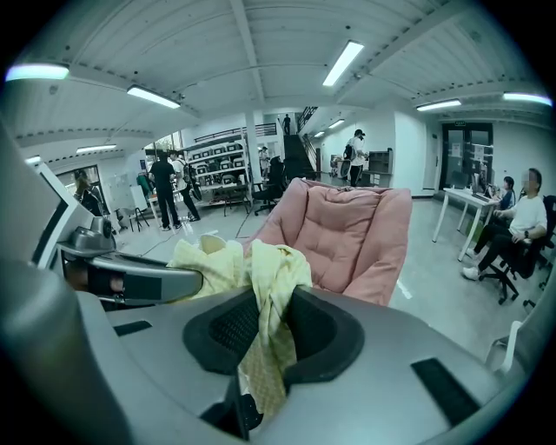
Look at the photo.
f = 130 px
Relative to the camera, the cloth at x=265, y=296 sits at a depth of 8.9 cm.
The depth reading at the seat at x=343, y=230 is 58.6 cm.
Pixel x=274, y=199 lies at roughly 264.5 cm from the camera.
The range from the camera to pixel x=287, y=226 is 71.3 cm.
